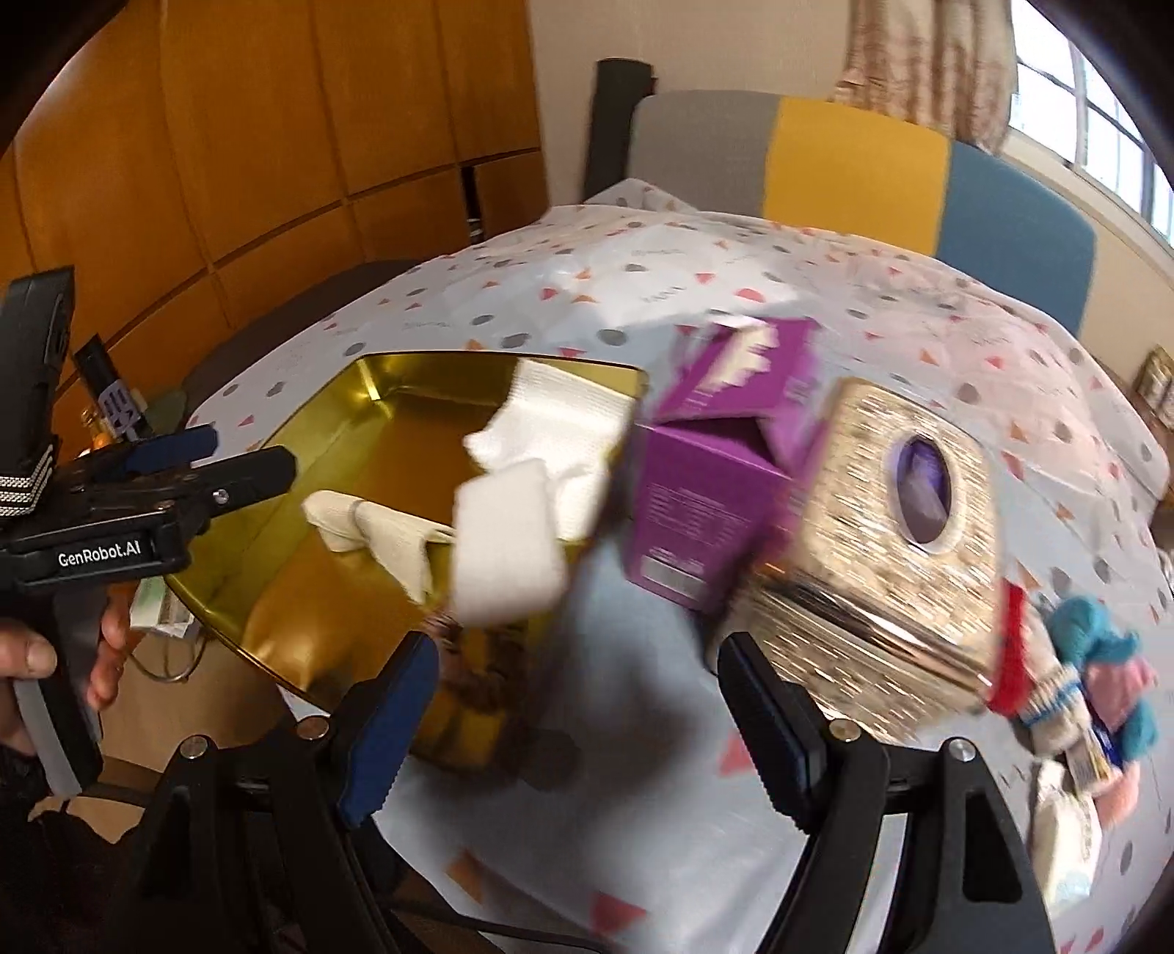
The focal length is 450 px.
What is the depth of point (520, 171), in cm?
118.2
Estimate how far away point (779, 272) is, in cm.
53.8
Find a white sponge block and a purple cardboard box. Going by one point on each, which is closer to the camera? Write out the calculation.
White sponge block: pixel (507, 551), depth: about 21.3 cm
Purple cardboard box: pixel (727, 439), depth: about 16.2 cm
Comparison: 16.2 < 21.3
Closer to the camera: purple cardboard box
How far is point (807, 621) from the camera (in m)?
0.15
